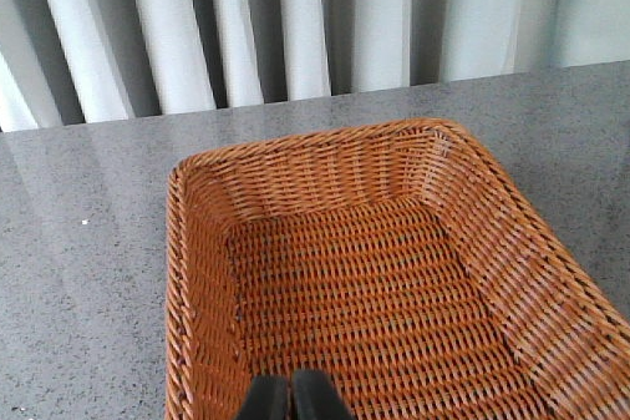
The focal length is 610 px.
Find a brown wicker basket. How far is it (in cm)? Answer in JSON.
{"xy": [377, 256], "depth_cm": 46.0}
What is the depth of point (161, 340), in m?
0.424
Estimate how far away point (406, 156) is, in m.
0.512
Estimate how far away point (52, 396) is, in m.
0.394
